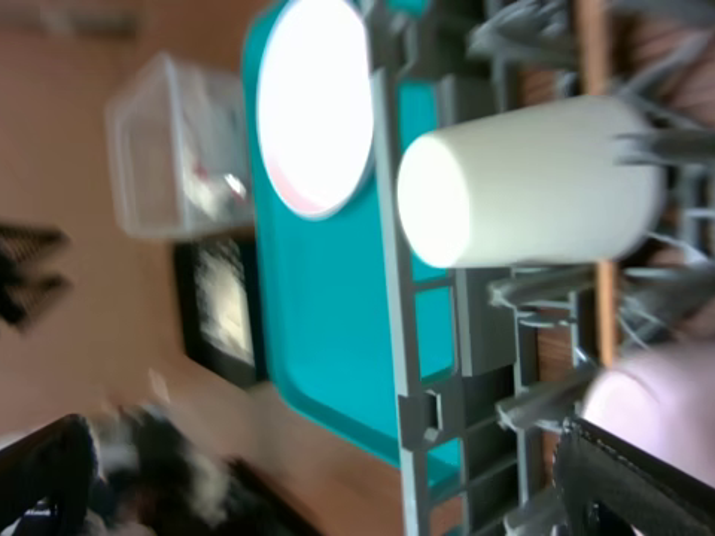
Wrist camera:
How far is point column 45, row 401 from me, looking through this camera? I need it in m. 0.916 m
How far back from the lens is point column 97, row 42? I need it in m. 0.923 m
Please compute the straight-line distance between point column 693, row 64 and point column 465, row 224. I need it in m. 0.127 m
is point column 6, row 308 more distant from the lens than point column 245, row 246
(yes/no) no
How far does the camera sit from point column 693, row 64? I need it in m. 0.212 m
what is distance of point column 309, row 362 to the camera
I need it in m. 0.501 m
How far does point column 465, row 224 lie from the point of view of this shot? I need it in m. 0.181 m
